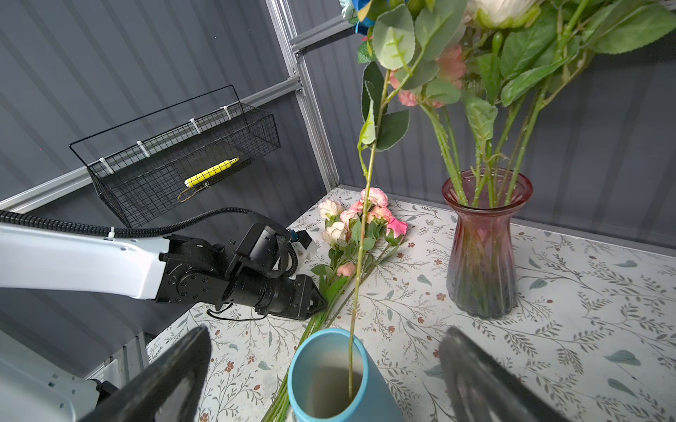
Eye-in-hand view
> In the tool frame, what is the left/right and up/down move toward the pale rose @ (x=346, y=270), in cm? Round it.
4 cm right / 27 cm down.
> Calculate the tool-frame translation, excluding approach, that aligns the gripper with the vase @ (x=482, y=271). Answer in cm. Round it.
22 cm right / 14 cm down.
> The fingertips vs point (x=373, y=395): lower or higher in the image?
Higher.
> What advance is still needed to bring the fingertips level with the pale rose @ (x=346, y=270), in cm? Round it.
About 35 cm.
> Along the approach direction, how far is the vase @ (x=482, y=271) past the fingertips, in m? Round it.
About 0.20 m.
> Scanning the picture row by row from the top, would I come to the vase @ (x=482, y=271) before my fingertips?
Yes.
